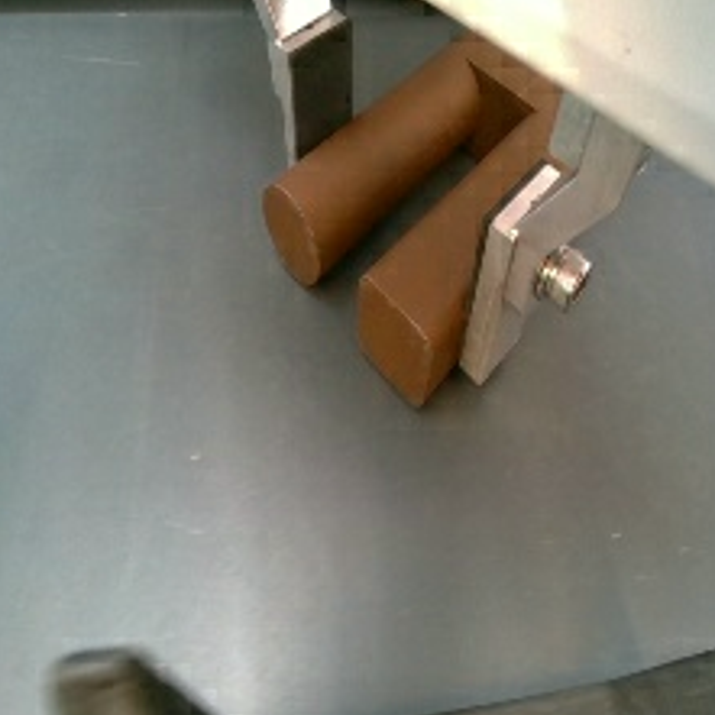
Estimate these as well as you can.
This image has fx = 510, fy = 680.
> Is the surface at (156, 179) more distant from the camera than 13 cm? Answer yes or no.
yes
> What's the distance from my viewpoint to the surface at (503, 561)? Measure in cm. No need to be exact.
12
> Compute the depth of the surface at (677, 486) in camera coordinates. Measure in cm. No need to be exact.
13
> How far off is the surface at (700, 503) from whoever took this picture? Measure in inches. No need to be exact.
5
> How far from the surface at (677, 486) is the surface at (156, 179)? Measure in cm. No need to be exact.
17
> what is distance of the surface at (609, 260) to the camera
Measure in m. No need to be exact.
0.16
